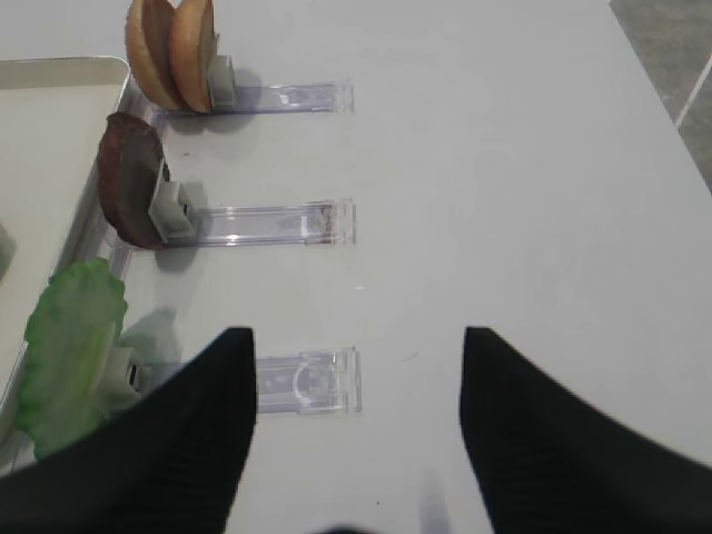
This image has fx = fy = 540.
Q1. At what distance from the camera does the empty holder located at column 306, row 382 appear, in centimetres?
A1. approximately 31.1 cm

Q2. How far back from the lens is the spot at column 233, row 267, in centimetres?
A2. approximately 36.1 cm

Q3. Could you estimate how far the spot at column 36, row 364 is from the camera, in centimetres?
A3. approximately 22.8 cm

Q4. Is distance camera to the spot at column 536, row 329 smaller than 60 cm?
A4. yes

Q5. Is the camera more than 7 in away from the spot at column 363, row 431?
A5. yes

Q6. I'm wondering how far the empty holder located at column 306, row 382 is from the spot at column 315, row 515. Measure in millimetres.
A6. approximately 69 mm

